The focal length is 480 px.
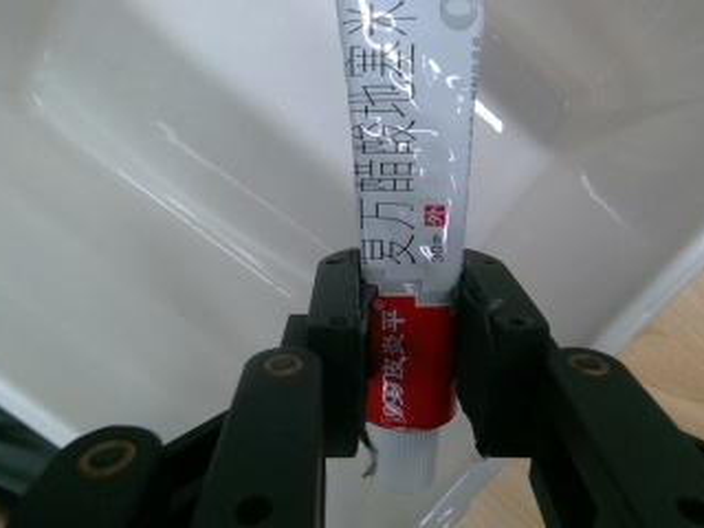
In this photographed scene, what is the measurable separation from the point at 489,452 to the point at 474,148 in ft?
0.510

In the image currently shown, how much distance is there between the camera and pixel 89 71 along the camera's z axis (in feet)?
0.734

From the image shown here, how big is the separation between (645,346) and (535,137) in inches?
4.42

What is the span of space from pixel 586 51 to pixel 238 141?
0.153 meters

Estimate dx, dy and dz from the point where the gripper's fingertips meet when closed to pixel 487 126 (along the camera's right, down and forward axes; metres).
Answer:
(0.046, -0.066, 0.093)

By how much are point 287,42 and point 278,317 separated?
12.8cm

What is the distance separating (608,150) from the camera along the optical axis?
0.549 feet

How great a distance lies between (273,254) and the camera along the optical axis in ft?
0.766

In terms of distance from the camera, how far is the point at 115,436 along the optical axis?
6.0 centimetres

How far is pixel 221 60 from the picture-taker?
0.701 ft

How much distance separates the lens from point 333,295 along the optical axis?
0.278 feet

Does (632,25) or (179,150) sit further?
(179,150)

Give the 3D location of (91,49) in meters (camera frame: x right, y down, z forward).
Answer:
(-0.119, -0.098, 0.221)

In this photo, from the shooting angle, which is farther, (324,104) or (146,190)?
(146,190)

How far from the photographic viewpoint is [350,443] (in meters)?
0.080

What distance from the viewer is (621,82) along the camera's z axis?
7.10 inches

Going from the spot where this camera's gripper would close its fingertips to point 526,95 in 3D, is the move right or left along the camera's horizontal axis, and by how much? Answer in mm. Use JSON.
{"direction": "right", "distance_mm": 61}

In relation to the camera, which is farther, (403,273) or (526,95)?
(526,95)

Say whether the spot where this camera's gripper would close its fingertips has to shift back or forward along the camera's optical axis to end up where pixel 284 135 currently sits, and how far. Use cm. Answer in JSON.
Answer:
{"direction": "forward", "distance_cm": 10.6}

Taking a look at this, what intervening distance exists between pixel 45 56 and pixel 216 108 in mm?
84

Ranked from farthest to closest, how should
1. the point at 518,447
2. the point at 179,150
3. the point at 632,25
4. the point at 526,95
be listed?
1. the point at 179,150
2. the point at 526,95
3. the point at 632,25
4. the point at 518,447

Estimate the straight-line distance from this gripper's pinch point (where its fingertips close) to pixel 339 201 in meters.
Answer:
0.117

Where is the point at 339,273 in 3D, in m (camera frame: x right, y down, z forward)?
(-0.002, 0.002, 0.093)

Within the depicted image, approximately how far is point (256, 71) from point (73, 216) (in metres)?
0.101

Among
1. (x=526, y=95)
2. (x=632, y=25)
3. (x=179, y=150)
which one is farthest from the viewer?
(x=179, y=150)

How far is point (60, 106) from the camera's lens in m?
0.230

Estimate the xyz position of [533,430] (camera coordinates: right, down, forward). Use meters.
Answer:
(0.030, 0.027, 0.077)
